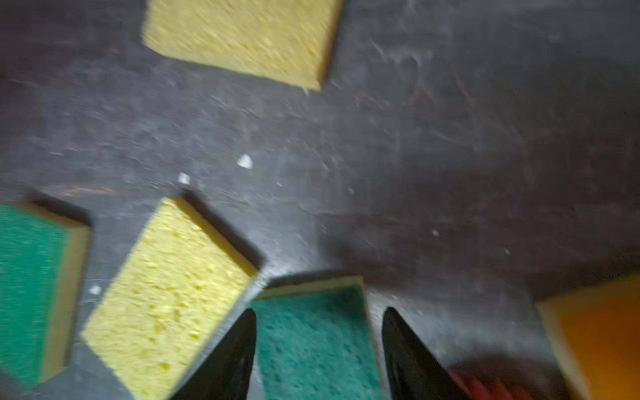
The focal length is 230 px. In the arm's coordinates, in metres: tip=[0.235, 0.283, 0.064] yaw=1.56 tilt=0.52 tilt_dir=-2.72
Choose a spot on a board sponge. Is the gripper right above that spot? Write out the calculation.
Board sponge: pixel (181, 282)
Spot straight below the gripper: (326, 288)
Gap right in the picture ~ -0.094 m
Gap up in the picture ~ -0.002 m
Picture right, in the arm's axes = (cos(yaw), sin(yaw)) = (cos(1.56), sin(1.56)) = (0.011, 1.000)
Picture up, in the arm's axes = (-sin(yaw), cos(yaw)) = (-1.000, 0.011)
Move = gap right * picture right + gap up * picture up = -0.094 * (0.011, 1.000) + (-0.002) * (-1.000, 0.011) = (0.001, -0.094) m
New position = tip + move = (0.235, 0.283) + (0.001, -0.094) = (0.236, 0.189) m
Length of the move = sqrt(0.001**2 + (-0.094)**2) = 0.094 m
Lined up (within 0.02 m)? 0.094 >= 0.02, so no
